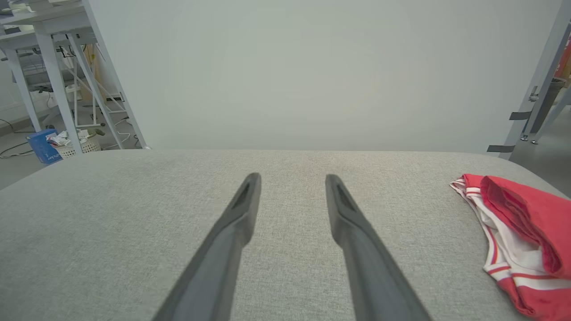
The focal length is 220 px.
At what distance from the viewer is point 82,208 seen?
336mm

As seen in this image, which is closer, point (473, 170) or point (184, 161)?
point (473, 170)

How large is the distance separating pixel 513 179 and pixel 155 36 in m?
0.89

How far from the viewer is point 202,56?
0.63 meters

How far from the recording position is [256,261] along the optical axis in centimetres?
23.4

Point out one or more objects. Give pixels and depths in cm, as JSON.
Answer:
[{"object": "garment", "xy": [517, 236], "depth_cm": 22.0}]

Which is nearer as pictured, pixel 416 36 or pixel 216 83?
pixel 416 36

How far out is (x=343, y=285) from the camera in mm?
205

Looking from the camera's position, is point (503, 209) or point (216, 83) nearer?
point (503, 209)

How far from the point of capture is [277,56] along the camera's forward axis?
58.3 cm

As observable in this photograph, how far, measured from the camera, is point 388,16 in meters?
0.49

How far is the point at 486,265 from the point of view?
20.7 centimetres

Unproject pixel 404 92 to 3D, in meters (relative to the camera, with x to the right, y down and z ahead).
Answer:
(0.308, -0.172, 0.558)

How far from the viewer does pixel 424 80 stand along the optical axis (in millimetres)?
535

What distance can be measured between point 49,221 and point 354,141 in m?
0.68

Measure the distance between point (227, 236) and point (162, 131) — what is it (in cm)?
85.9

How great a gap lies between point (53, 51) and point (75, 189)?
38.80 inches

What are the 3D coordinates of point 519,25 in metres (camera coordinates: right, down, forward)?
(0.506, -0.288, 0.438)
